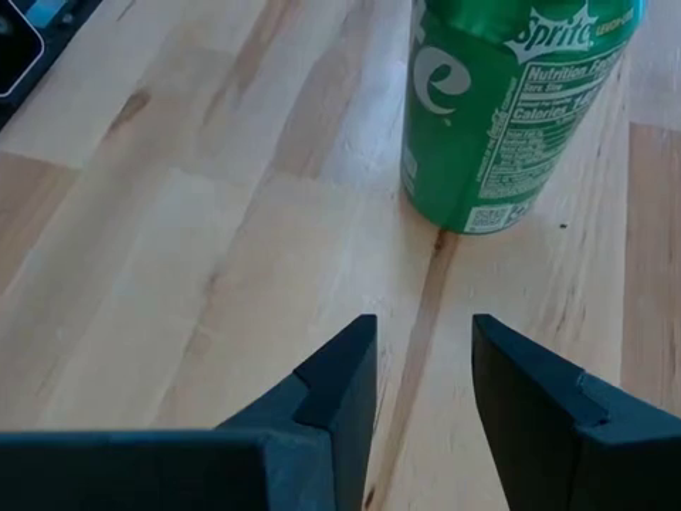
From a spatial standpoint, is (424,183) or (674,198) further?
(674,198)

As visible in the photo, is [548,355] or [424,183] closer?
[548,355]

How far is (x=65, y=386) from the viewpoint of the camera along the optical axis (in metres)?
0.193

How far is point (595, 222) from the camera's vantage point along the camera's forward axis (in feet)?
0.683

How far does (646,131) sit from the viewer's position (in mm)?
229

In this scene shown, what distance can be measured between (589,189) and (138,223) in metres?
0.218

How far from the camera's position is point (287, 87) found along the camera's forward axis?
0.840ft

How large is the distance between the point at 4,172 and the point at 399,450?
0.757 feet

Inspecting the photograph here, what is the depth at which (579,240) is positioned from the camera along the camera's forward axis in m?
0.205

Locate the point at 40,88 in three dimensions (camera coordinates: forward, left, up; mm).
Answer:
(266, 163, 91)

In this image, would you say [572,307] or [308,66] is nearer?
[572,307]

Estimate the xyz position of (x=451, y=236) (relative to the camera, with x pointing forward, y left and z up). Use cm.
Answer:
(21.0, -5.2, 0.9)

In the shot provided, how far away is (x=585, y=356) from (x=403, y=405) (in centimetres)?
7.9

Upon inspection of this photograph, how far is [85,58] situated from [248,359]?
0.205 meters

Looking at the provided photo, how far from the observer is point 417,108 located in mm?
156

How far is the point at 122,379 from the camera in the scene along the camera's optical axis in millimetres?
193

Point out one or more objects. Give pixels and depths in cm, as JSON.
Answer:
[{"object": "green can", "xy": [512, 115], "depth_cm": 13.2}]

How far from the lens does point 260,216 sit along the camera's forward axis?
222mm
